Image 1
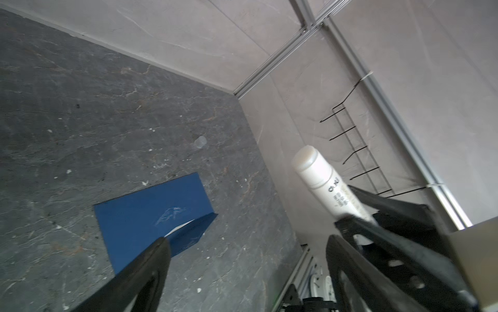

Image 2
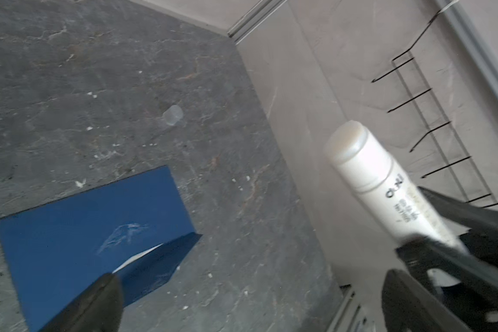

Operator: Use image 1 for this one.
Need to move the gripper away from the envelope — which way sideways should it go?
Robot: right
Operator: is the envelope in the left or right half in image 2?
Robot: left
